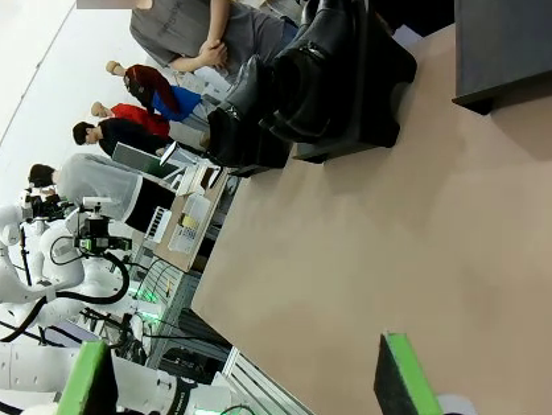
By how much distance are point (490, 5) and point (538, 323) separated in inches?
12.71

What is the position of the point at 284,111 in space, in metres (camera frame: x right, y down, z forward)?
(0.015, -0.152, 0.750)

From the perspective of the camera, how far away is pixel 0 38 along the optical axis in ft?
10.68

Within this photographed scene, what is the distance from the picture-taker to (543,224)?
1.294 feet

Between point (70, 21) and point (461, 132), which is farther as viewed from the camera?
point (70, 21)

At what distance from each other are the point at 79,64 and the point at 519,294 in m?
3.86

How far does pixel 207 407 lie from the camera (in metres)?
1.06

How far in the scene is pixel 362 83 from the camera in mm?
678

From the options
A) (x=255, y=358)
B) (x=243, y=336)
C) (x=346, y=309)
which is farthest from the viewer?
(x=243, y=336)

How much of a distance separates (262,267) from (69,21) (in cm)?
344.5

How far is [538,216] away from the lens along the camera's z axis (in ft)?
1.32

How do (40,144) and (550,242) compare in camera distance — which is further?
(40,144)

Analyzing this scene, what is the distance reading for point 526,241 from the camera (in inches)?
15.97

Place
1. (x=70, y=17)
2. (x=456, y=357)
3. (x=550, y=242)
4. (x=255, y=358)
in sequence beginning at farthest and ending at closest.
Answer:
(x=70, y=17) → (x=255, y=358) → (x=456, y=357) → (x=550, y=242)

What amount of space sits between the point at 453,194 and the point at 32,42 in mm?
3801

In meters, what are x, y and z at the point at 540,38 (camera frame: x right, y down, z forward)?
(0.251, -0.156, 0.382)

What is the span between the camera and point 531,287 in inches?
14.96

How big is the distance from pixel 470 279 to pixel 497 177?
11.3 centimetres

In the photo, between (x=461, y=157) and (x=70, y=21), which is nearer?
(x=461, y=157)

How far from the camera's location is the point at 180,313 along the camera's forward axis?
218.7 centimetres

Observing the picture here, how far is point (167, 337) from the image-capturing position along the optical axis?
6.894ft

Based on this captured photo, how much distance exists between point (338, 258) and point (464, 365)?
0.31 meters

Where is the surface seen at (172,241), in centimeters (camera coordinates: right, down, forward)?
(-55.9, 18.2, 254.0)
